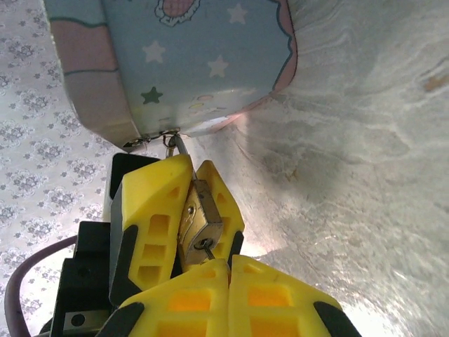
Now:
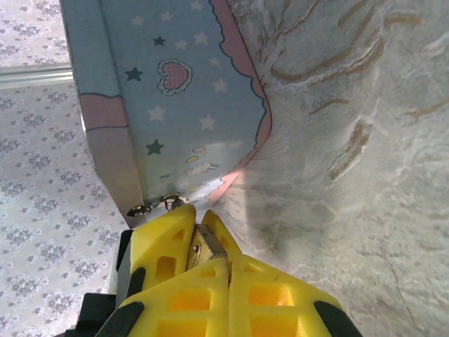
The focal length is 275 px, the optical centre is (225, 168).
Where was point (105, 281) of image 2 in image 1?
[104, 182]
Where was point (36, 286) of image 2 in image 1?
[36, 182]
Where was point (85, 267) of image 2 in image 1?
[84, 168]
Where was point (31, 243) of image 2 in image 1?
[25, 141]
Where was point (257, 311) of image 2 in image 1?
on the gripper
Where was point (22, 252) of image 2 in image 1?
[17, 149]
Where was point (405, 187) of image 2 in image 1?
out of view
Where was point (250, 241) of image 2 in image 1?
[260, 162]
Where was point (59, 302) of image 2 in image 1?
[62, 198]
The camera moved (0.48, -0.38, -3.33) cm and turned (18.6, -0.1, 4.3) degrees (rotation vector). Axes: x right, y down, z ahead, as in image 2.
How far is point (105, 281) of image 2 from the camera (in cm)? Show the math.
Same point in image 1: (104, 182)
Lens distortion: small
Corrected for the turn = (104, 182) rotated by (-18.6, 0.1, -4.3) degrees = (100, 286)
Shift in x = 100 - 105 = -5 px, too small to triangulate
Depth: about 64.1 cm
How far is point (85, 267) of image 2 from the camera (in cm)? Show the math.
Same point in image 1: (84, 168)
Lens distortion: small
Corrected for the turn = (84, 168) rotated by (-18.6, 0.1, -4.3) degrees = (80, 272)
Shift in x = 80 - 85 = -5 px, too small to triangulate
Depth: about 63.8 cm
